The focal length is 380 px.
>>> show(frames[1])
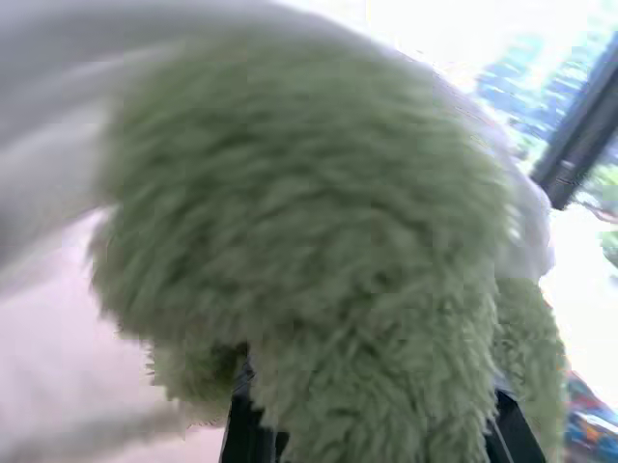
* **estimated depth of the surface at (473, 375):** 5.7 centimeters
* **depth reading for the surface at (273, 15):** 7.4 centimeters
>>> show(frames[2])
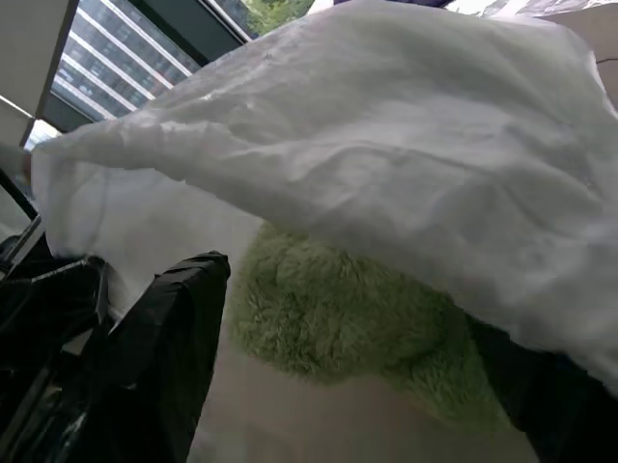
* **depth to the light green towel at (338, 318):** 10.3 centimeters
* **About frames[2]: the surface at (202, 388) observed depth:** 7.7 centimeters
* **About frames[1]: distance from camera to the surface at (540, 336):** 9.6 centimeters
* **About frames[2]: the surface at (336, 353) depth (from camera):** 11.3 centimeters
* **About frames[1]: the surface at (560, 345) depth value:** 9.8 centimeters
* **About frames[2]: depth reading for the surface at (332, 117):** 9.7 centimeters
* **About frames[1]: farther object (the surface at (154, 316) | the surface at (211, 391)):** the surface at (211, 391)
